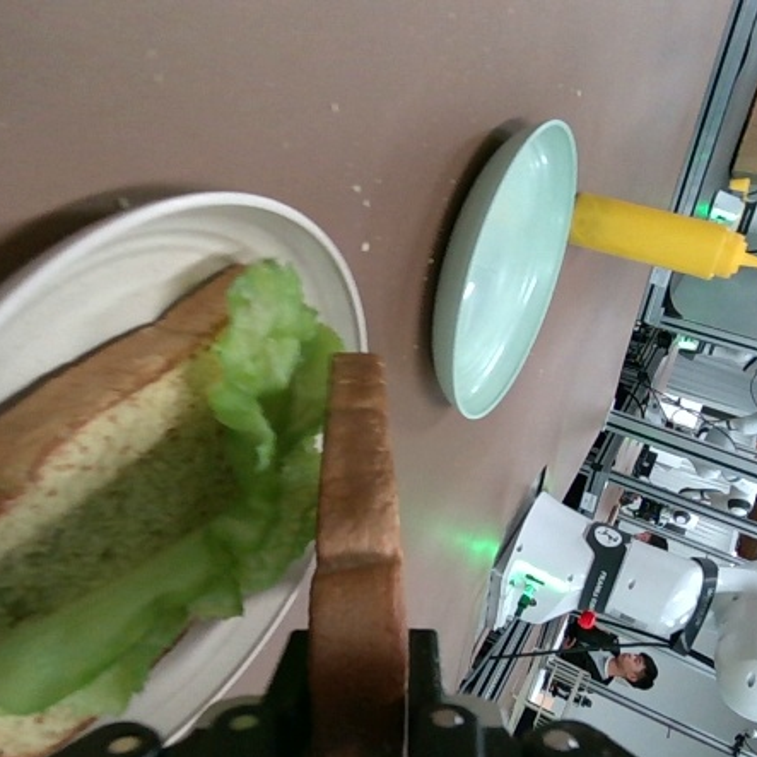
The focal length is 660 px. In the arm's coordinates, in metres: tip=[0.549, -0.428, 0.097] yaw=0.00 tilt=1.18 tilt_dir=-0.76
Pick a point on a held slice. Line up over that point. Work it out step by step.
Held slice: pixel (361, 511)
Where the gripper would land: (137, 544)
Gap right in the picture: about 0.016 m
Gap up in the picture: about 0.041 m
Picture right, in the arm's axes = (cos(yaw), sin(yaw)) = (cos(0.00), sin(0.00)) = (1.000, 0.000)
Picture up, in the arm's axes = (-sin(yaw), cos(yaw)) = (0.000, 1.000)
Move = gap right * picture right + gap up * picture up = 0.016 * (1.000, 0.000) + 0.041 * (0.000, 1.000) = (0.016, 0.041) m
Target = tip + move = (0.549, -0.428) + (0.016, 0.041) = (0.565, -0.387) m
Distance to move = sqrt(0.016^2 + 0.041^2) = 0.044 m
Lined up to begin with (within 0.02 m)? 0.044 >= 0.02, so no
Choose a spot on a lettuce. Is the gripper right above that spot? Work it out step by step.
Lettuce: pixel (253, 443)
Where the gripper would land: (137, 544)
Gap right in the picture: about 0.044 m
Gap up in the picture: about 0.006 m
Picture right, in the arm's axes = (cos(yaw), sin(yaw)) = (cos(0.00), sin(0.00)) = (1.000, 0.000)
Picture up, in the arm's axes = (-sin(yaw), cos(yaw)) = (0.000, 1.000)
Move = gap right * picture right + gap up * picture up = 0.044 * (1.000, 0.000) + 0.006 * (0.000, 1.000) = (0.044, 0.006) m
Target = tip + move = (0.549, -0.428) + (0.044, 0.006) = (0.593, -0.422) m
Distance to move = sqrt(0.044^2 + 0.006^2) = 0.044 m
Lined up (within 0.02 m)? 0.044 >= 0.02, so no
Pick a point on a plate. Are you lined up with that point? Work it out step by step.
Plate: pixel (111, 222)
Where the gripper would land: (137, 544)
Gap right in the picture: about 0.036 m, ignoring height (the point only appears left of the landing spot because of the viewpoint)
Gap up in the picture: about 0.082 m
Picture right, in the arm's axes = (cos(yaw), sin(yaw)) = (cos(0.00), sin(0.00)) = (1.000, 0.000)
Picture up, in the arm's axes = (-sin(yaw), cos(yaw)) = (0.000, 1.000)
Move = gap right * picture right + gap up * picture up = 0.036 * (1.000, 0.000) + 0.082 * (0.000, 1.000) = (0.036, 0.082) m
Target = tip + move = (0.549, -0.428) + (0.036, 0.082) = (0.585, -0.346) m
Distance to move = sqrt(0.036^2 + 0.082^2) = 0.090 m
Lined up (within 0.02 m)? 0.090 >= 0.02, so no
